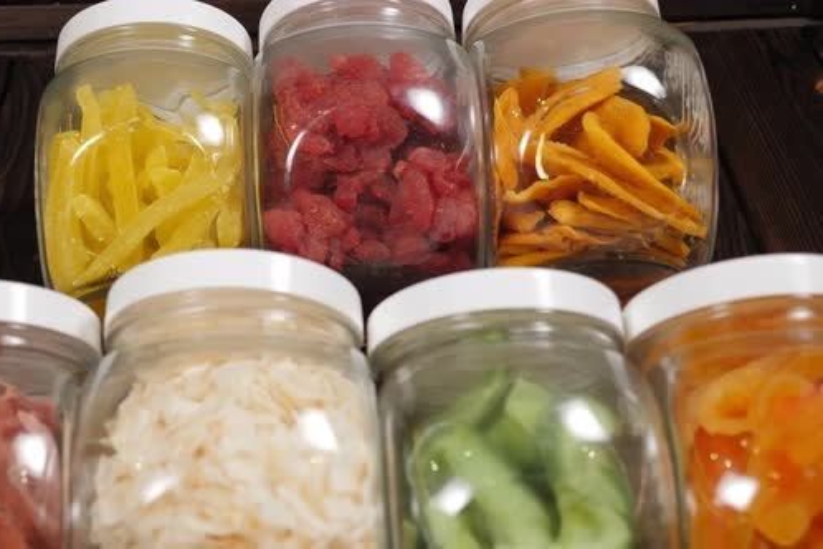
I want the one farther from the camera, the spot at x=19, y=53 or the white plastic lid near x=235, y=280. the spot at x=19, y=53
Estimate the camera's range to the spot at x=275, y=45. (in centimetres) 71.3 centimeters
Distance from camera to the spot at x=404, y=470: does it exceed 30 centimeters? yes
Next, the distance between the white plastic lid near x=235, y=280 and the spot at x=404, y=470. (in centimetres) 8.4 centimeters
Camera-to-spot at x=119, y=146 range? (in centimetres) 66.8 centimeters
